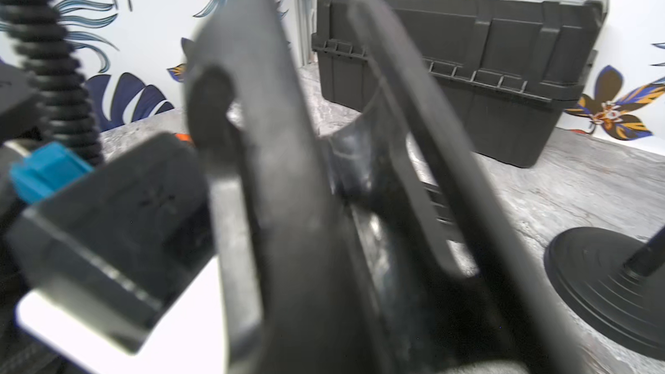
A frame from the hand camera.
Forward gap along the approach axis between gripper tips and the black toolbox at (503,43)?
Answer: 30.6 centimeters from the fingertips.
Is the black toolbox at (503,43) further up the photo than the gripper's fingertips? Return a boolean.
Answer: True.
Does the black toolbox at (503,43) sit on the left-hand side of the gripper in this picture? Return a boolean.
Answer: false
